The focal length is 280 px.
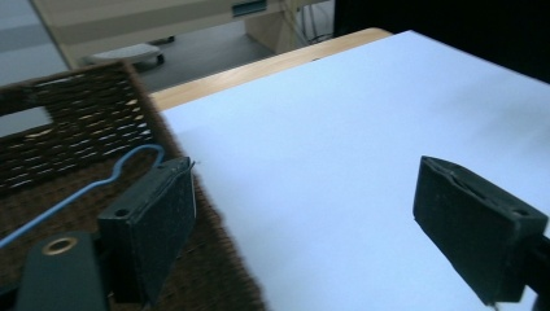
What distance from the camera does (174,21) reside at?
1.329 meters

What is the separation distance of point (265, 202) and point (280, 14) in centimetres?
161.7

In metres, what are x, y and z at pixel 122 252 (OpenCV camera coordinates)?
(-0.034, 0.022, 0.062)

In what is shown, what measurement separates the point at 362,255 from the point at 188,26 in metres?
1.431

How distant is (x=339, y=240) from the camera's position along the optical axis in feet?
0.920

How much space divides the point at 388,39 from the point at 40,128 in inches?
25.39

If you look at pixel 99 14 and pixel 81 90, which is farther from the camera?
pixel 99 14

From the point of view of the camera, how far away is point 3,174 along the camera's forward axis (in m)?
0.304

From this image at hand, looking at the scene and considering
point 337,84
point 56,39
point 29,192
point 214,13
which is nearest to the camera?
point 29,192

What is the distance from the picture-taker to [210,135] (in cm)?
39.6

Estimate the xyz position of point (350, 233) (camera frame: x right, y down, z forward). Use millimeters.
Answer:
(77, 80, 286)

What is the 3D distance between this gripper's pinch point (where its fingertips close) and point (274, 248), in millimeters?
182

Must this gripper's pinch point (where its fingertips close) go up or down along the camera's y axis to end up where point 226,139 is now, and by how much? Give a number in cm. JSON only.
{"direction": "up", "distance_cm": 3.0}

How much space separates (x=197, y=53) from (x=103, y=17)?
29.56 inches

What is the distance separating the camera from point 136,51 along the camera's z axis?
1.667 metres

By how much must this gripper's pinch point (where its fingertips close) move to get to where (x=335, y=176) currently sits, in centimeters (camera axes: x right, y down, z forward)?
(6.3, 1.8, 22.7)

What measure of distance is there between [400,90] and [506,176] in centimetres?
20.7

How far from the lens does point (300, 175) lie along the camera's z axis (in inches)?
13.46

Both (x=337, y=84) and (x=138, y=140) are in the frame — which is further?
(x=337, y=84)

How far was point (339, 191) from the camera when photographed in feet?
1.064

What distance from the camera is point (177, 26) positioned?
1.352 m

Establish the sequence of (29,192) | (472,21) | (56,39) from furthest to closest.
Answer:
(56,39) > (472,21) > (29,192)

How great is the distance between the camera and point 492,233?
67 mm

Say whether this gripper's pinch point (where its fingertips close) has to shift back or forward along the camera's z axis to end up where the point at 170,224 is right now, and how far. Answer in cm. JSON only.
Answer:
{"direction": "back", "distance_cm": 3.5}

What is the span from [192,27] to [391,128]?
4.260 ft

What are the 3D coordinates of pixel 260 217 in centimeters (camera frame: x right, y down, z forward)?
(-1.6, 6.5, 30.0)

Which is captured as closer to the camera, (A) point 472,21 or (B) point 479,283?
(B) point 479,283
